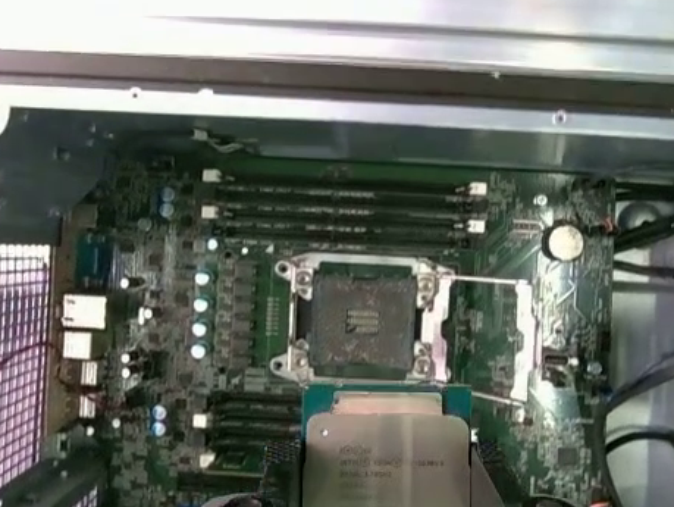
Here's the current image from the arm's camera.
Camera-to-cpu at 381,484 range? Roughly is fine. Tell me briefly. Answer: Around 15 cm.
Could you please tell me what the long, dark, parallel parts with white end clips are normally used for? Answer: They are normally used to hold a computer's memory modules.
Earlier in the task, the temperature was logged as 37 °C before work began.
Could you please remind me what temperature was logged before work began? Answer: It was 37 °C.
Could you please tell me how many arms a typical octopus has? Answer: A typical octopus has eight arms.
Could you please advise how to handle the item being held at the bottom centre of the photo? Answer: Please hold it gently by its edges and avoid touching the contacts on its underside.
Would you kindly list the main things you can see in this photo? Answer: I can see a processor, a green circuit board with a socket and memory slots, a round silver battery, dark cables and a metal case.
